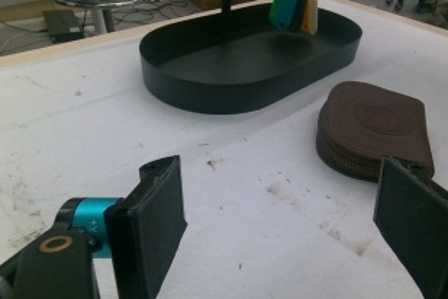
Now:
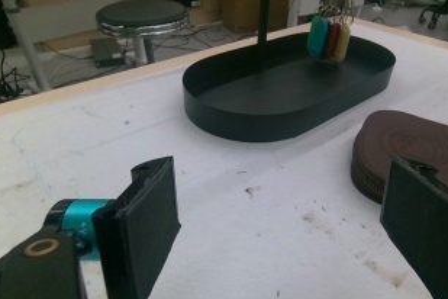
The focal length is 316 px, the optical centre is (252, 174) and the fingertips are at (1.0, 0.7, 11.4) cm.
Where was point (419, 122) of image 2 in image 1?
[384, 94]
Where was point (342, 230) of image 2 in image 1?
[307, 201]
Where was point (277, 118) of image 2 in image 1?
[241, 88]
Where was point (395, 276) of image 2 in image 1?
[358, 245]
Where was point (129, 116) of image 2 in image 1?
[81, 87]
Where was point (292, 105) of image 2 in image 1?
[258, 75]
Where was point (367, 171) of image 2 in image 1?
[334, 143]
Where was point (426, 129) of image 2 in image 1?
[391, 101]
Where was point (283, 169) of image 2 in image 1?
[247, 141]
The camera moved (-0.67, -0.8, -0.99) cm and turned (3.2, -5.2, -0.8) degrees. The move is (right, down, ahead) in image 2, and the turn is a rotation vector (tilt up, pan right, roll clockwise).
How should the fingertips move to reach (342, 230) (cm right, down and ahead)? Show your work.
Same point in image 1: (307, 201)
Lens distortion: small
Corrected for the turn = (307, 201) rotated by (-3.2, 5.2, 0.8) degrees = (337, 221)
Shift in y = 221 - 230 = -9 px, too small to triangulate
Estimated depth: about 22.2 cm
Right of the camera = (x - centre x) * depth / focal length = (342 - 252) * 22.2 / 316 = 6.3 cm
Down from the camera = (y - centre y) * depth / focal length = (230 - 174) * 22.2 / 316 = 3.9 cm
Offset = (right, down, depth) - fingertips = (6.3, 3.9, 22.2) - (1.0, 0.7, 11.4) = (5.3, 3.2, 10.8) cm
If I closed now, would that point be between the fingertips? no
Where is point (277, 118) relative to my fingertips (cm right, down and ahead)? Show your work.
Same point in image 1: (241, 88)
Lens distortion: small
Corrected for the turn = (241, 88) rotated by (-3.2, 5.2, 0.8) degrees = (271, 107)
Shift in y = 107 - 118 = -11 px
Pixels from centre = 107 - 174 = -67 px
Depth = (focal length * move down - pixels from centre * move ahead) / shift = (316 * (-0.8) - (-67) * (-0.99)) / (-11) = (-252.8 - 66.33) / (-11) = -319.13 / (-11) = 29.0 cm
Right of the camera = (x - centre x) * depth / focal length = (277 - 252) * 29.0 / 316 = 2.3 cm
Down from the camera = (y - centre y) * depth / focal length = (118 - 174) * 29.0 / 316 = -5.1 cm
Offset = (right, down, depth) - fingertips = (2.3, -5.1, 29.0) - (1.0, 0.7, 11.4) = (1.3, -5.8, 17.6) cm
If I closed now, would that point be between the fingertips? no
